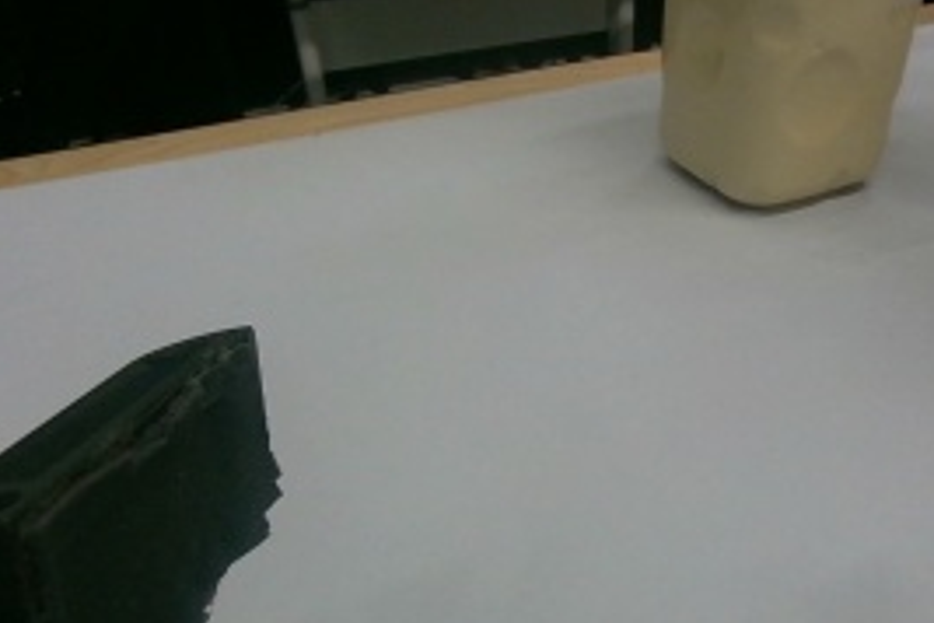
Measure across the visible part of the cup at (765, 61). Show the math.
Actual size ≈ 10.0 cm
Endpoints: (662, 61), (907, 61)
Apparent size = 907 − 662 = 245 px
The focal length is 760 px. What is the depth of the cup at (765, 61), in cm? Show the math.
Depth = focal length × actual size / apparent size = 760 × 10.0 / 245 = 31.0 cm
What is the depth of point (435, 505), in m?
0.203
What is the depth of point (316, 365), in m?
0.250
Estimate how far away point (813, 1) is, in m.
0.273
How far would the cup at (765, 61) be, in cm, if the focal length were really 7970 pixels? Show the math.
Depth = focal length × actual size / apparent size = 7970 × 10.0 / 245 = 325.3 cm
